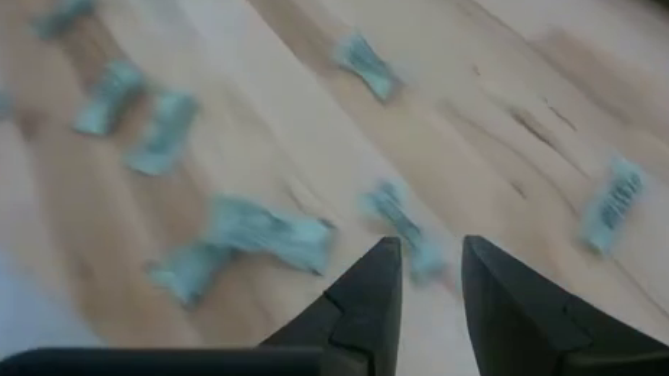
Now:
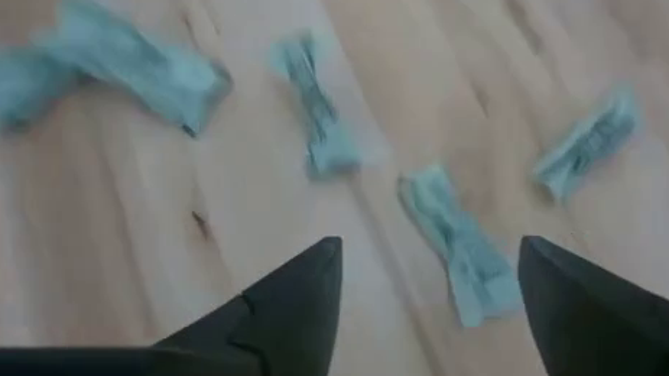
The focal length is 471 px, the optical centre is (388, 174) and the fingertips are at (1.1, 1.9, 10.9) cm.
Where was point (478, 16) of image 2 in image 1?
[496, 132]
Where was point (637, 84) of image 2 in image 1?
[634, 149]
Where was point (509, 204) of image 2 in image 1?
[567, 265]
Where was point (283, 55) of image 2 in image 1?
[372, 201]
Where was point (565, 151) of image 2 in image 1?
[596, 213]
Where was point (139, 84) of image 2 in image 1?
[276, 247]
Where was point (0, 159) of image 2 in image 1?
[192, 327]
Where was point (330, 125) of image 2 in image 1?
[420, 241]
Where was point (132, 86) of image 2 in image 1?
[271, 250]
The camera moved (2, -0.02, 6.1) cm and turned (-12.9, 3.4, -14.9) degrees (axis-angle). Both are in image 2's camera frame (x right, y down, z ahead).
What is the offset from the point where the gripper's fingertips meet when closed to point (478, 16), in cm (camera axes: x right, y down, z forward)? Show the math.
In image 1: (496, 132)
Lens distortion: small
With the camera's turn undone = (496, 132) rotated by (12.9, -3.4, 14.9) degrees = (492, 51)
Disparity in y = 51 − 16 = 35 px
Pixels from centre = 51 − 174 = -123 px
Depth = (focal length × move down − pixels from centre × move ahead) / disparity = (471 × (-0.02) − (-123) × 6.1) / 35 = (-9.42 − (-750.3)) / 35 = 740.88 / 35 = 21.2 cm
Right of the camera = (x − centre x) × depth / focal length = (478 − 388) × 21.2 / 471 = 4.1 cm
Down from the camera = (y − centre y) × depth / focal length = (16 − 174) × 21.2 / 471 = -7.1 cm
Offset = (right, down, depth) − fingertips = (4.1, -7.1, 21.2) − (1.1, 1.9, 10.9) = (3.0, -9.0, 10.3) cm
Between the fingers? no
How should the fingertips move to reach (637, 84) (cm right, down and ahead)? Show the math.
In image 1: (634, 149)
Lens distortion: small
With the camera's turn undone = (634, 149) rotated by (12.9, -3.4, 14.9) degrees = (616, 105)
Disparity in x = 616 − 637 = -21 px
Pixels from centre = 616 − 388 = 228 px
Depth = (focal length × move right − pixels from centre × move ahead) / disparity = (471 × 2 − 228 × 6.1) / (-21) = (942 − 1390.8) / (-21) = -448.8 / (-21) = 21.4 cm
Right of the camera = (x − centre x) × depth / focal length = (637 − 388) × 21.4 / 471 = 11.3 cm
Down from the camera = (y − centre y) × depth / focal length = (84 − 174) × 21.4 / 471 = -4.1 cm
Offset = (right, down, depth) − fingertips = (11.3, -4.1, 21.4) − (1.1, 1.9, 10.9) = (10.2, -6.0, 10.5) cm
Between the fingers? no
